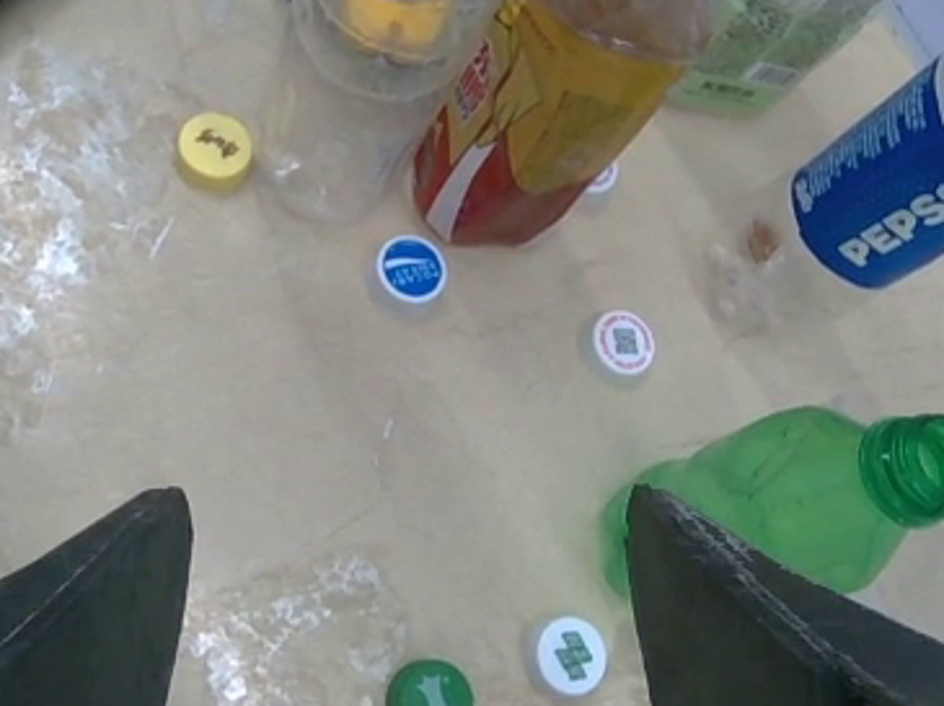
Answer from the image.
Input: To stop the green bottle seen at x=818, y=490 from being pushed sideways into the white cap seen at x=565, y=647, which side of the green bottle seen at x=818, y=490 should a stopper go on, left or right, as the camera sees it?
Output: left
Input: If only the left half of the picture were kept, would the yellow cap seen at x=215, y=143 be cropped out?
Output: no
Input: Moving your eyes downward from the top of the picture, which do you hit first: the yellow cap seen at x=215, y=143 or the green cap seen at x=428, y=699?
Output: the yellow cap
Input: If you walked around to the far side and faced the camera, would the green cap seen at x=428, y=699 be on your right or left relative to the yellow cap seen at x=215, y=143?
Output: left
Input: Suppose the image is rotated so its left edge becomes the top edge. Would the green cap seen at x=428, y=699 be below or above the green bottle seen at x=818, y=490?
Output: above
